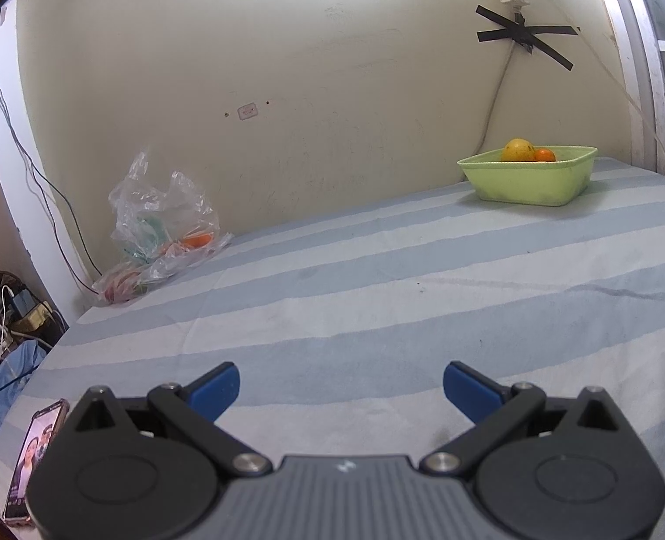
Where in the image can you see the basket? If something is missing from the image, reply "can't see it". (530,183)
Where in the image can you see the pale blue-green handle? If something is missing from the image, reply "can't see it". can't see it
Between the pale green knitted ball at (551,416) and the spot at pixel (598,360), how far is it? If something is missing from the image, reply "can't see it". can't see it
